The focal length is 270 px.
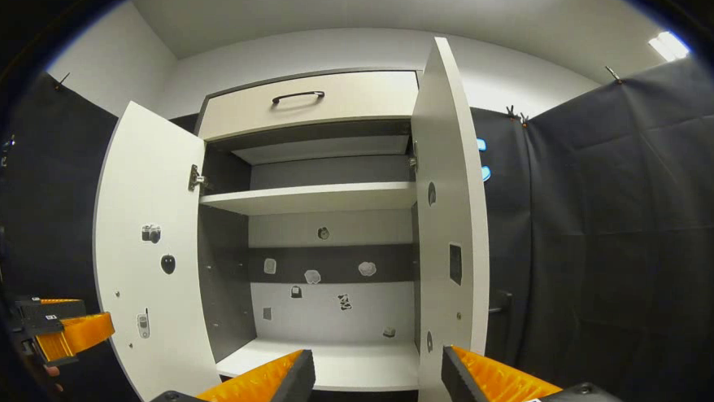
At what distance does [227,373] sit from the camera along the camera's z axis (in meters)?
0.408

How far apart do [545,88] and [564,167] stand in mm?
811

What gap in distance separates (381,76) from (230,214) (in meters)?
0.534

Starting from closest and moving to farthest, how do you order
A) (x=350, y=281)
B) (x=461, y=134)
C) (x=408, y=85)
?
(x=461, y=134) < (x=408, y=85) < (x=350, y=281)

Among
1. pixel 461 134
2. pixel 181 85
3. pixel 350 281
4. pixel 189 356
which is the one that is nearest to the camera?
pixel 461 134

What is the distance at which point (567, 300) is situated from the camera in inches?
26.55

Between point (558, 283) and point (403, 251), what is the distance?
66.8 centimetres

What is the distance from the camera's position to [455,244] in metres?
0.239

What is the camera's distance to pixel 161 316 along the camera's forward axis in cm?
31.3

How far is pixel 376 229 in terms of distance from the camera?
2.427 feet

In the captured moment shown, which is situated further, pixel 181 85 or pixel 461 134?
pixel 181 85

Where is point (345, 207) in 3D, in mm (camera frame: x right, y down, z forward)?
(-31, 18, 680)

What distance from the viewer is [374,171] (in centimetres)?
76.3

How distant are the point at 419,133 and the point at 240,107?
1.273ft

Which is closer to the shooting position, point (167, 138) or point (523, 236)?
point (167, 138)

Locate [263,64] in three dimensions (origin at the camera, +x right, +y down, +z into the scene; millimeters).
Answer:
(-506, -850, 1169)

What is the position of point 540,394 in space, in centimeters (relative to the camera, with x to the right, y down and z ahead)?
(7.3, 8.4, 5.5)

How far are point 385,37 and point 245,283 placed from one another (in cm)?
153.3

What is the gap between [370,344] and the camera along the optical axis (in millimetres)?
641

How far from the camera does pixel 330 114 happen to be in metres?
0.495

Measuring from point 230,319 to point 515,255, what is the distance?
1.039 meters

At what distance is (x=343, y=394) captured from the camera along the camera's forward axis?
545 mm

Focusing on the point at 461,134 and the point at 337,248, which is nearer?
the point at 461,134
